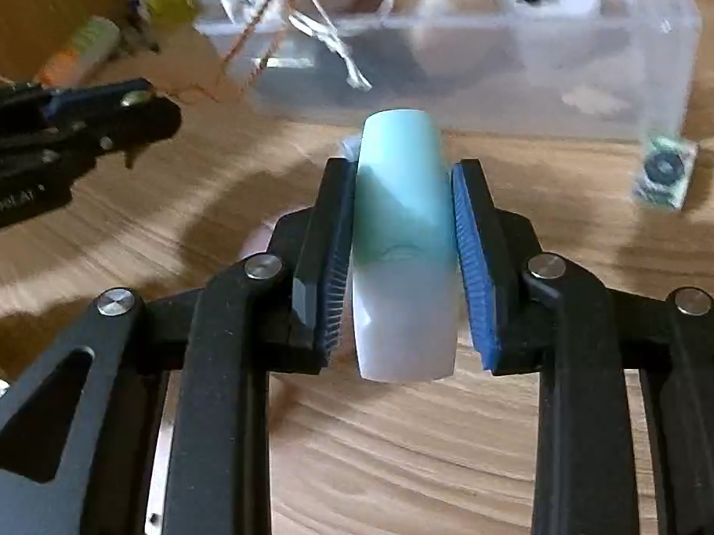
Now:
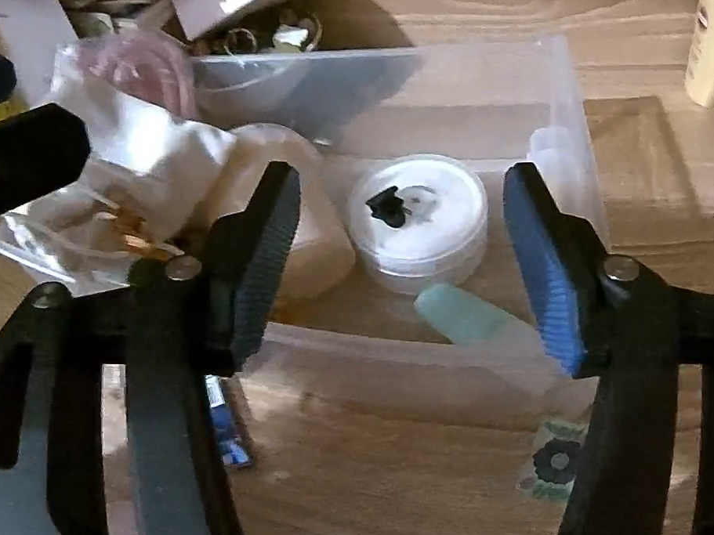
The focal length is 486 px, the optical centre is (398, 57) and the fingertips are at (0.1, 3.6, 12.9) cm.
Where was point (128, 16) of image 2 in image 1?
out of view
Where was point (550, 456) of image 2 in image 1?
[658, 165]
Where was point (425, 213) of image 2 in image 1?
out of view
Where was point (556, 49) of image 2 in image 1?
out of view
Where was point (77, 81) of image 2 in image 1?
out of view
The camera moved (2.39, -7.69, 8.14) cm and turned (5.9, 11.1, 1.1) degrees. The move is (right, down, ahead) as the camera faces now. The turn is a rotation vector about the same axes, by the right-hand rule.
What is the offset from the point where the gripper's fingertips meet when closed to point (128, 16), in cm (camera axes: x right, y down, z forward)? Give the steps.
In image 1: out of view, so can't triangulate
Depth ~ 28.9 cm
Right of the camera ~ -18.1 cm
Down from the camera ~ -2.8 cm
Offset = (right, down, depth) - fingertips = (-18.1, -2.8, 28.9) - (0.1, 3.6, 12.9) = (-18.2, -6.4, 16.0) cm
Between the fingers? no
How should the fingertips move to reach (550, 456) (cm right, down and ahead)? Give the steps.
In image 1: (658, 165)
Lens distortion: too large to triangulate
Depth ~ 12.3 cm
Right of the camera ~ 5.4 cm
Down from the camera ~ 14.3 cm
Offset = (right, down, depth) - fingertips = (5.4, 14.3, 12.3) - (0.1, 3.6, 12.9) = (5.3, 10.7, -0.6) cm
Between the fingers? no
